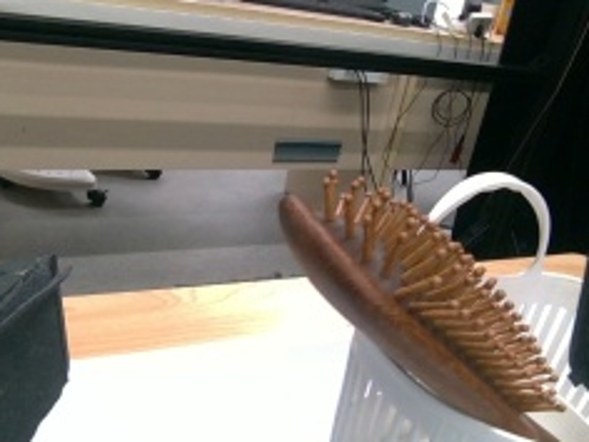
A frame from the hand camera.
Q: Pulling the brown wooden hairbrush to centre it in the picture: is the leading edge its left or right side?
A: Left.
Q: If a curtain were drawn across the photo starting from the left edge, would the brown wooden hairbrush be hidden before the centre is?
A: No.
